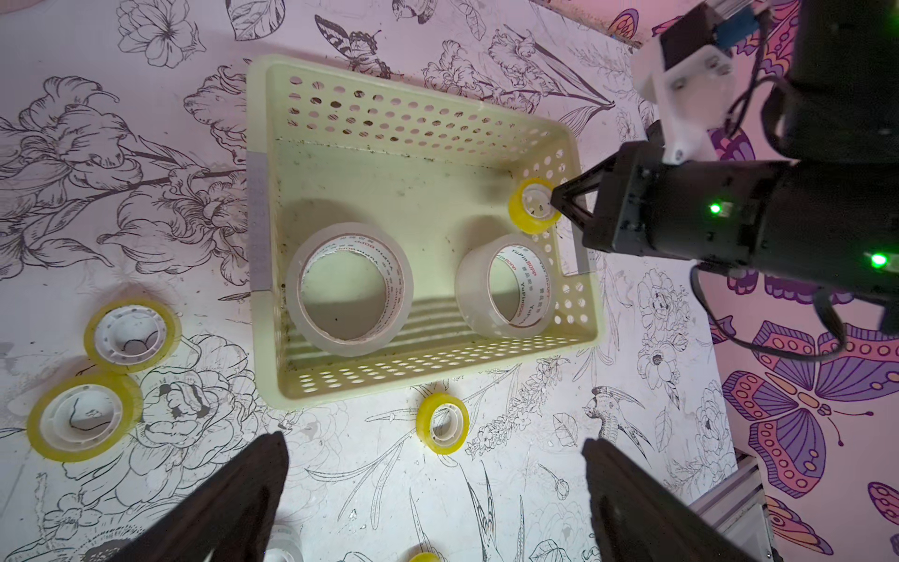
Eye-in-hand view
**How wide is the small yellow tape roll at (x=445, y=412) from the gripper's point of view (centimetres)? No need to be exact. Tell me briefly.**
5 cm wide.

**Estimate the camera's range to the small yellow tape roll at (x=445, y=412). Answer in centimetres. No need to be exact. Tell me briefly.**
The camera is 31 cm from the small yellow tape roll at (x=445, y=412).

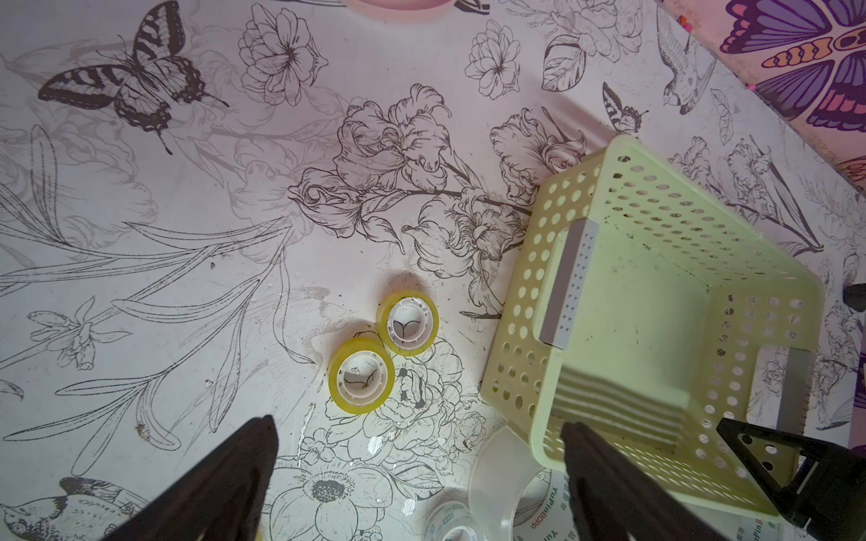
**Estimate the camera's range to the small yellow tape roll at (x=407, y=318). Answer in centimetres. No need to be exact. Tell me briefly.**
The camera is 24 cm from the small yellow tape roll at (x=407, y=318).

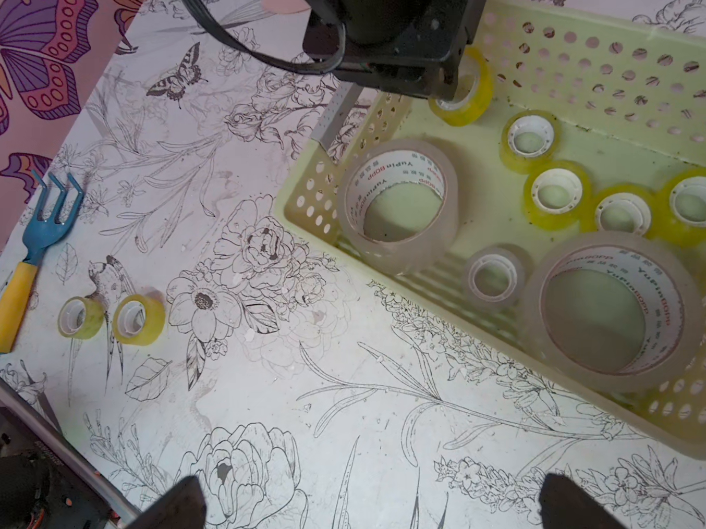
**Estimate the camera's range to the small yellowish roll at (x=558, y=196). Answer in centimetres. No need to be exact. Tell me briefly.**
The camera is 29 cm from the small yellowish roll at (x=558, y=196).

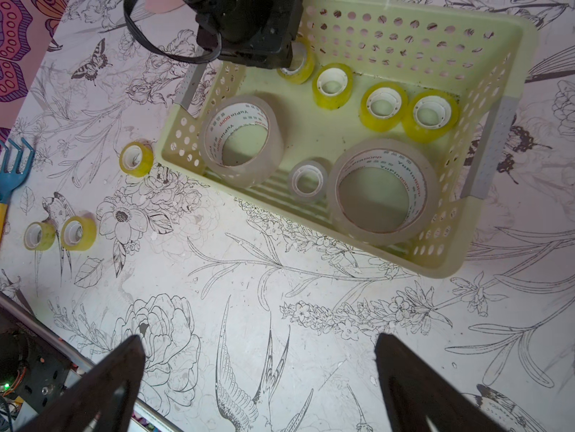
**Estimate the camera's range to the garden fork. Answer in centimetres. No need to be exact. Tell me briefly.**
The camera is 43 cm from the garden fork.

